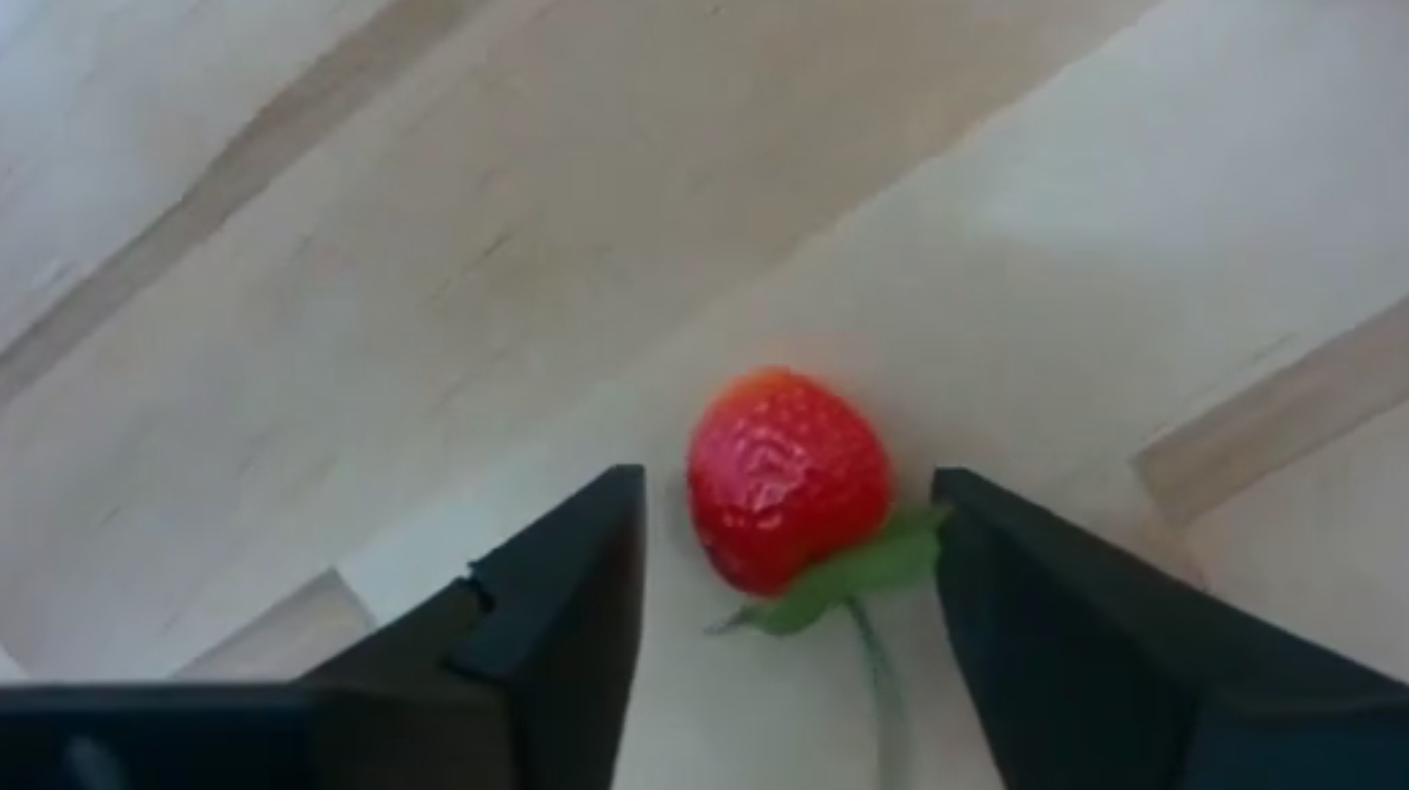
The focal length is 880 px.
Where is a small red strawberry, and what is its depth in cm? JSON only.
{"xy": [791, 462], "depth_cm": 9.9}
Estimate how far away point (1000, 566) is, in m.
0.085
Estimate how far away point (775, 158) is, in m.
0.102
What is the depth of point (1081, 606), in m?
0.071
